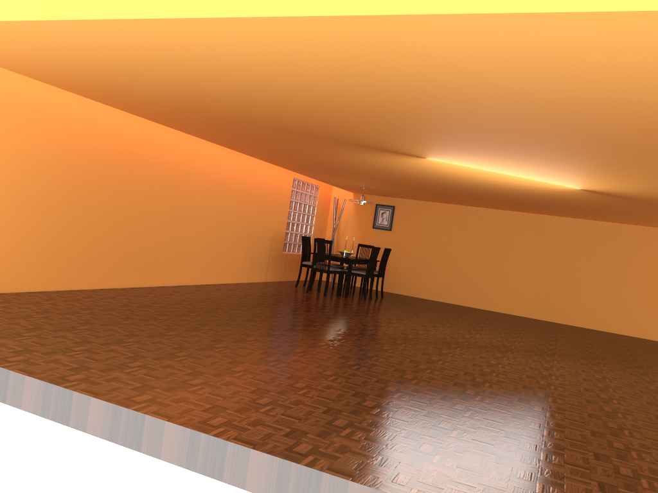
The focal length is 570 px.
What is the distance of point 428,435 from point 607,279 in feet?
24.2

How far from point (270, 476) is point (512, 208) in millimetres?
7760

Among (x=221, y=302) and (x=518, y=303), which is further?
(x=518, y=303)

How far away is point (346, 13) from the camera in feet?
7.09

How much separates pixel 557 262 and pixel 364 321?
458cm

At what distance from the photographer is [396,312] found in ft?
24.5

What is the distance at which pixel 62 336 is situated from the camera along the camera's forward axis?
361 centimetres

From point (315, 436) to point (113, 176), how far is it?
13.6 feet

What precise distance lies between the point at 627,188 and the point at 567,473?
12.0 feet

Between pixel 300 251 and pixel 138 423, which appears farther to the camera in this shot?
pixel 300 251

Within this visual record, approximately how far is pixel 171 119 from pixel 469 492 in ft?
13.7

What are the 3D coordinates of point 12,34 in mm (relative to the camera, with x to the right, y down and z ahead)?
(-1737, -1162, 3128)

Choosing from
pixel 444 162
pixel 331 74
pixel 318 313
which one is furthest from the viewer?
pixel 318 313

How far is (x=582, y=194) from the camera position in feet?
20.3

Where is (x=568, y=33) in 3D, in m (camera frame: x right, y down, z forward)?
(0.85, -0.76, 2.02)

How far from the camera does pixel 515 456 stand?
8.58 ft

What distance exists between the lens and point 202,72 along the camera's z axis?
10.9ft

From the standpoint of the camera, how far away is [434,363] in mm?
4462

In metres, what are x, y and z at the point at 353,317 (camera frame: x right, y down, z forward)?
(0.28, 0.80, 6.39)

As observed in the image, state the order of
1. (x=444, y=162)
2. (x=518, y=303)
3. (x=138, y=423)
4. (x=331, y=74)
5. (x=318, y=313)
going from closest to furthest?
(x=138, y=423), (x=331, y=74), (x=444, y=162), (x=318, y=313), (x=518, y=303)

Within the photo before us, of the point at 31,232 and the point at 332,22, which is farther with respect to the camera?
the point at 31,232

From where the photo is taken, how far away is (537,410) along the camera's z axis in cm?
349

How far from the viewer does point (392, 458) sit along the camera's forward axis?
236 cm
